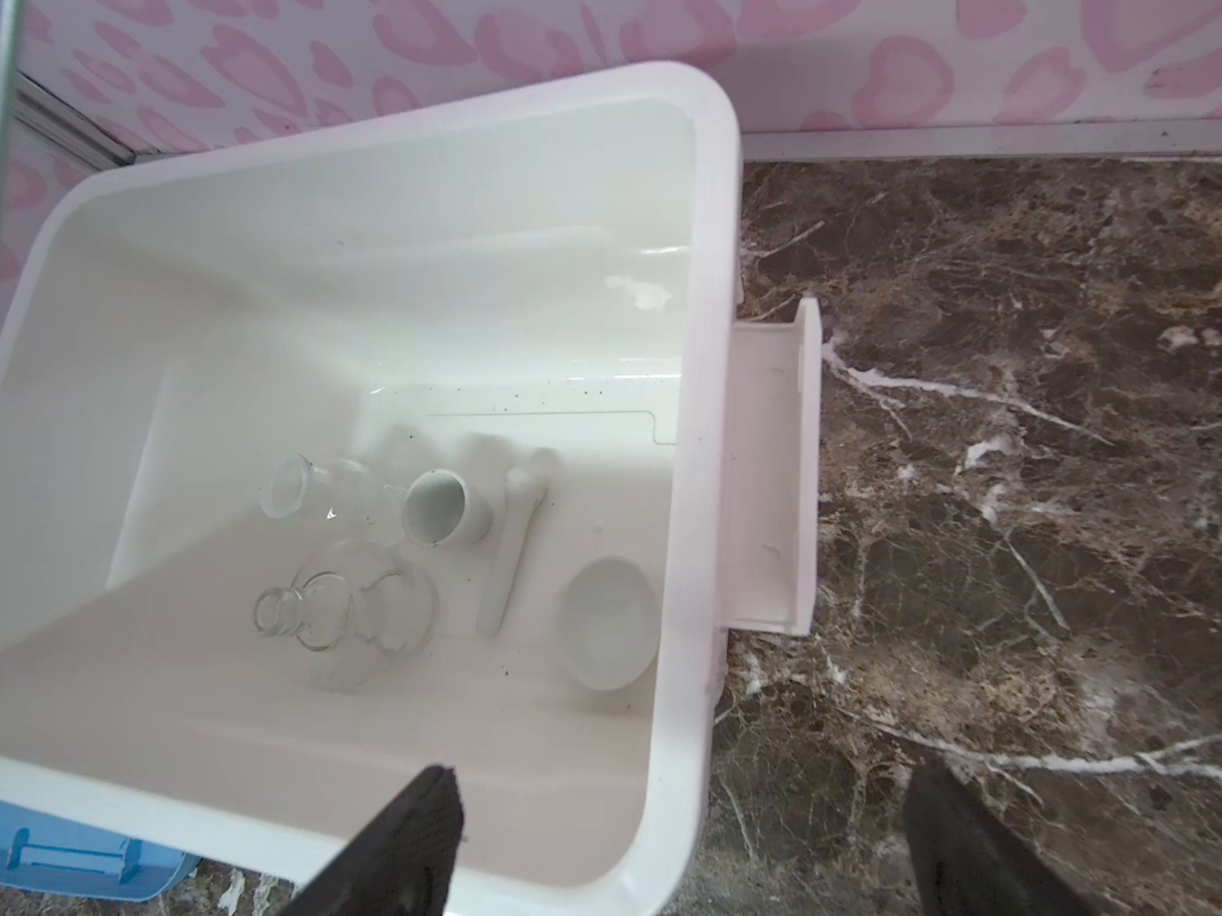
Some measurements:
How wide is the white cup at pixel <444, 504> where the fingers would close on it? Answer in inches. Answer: 2.0
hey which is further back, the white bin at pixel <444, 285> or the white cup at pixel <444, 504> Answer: white cup
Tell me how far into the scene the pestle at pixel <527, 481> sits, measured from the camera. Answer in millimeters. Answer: 334
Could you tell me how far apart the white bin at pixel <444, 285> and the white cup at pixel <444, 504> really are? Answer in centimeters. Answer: 11.7
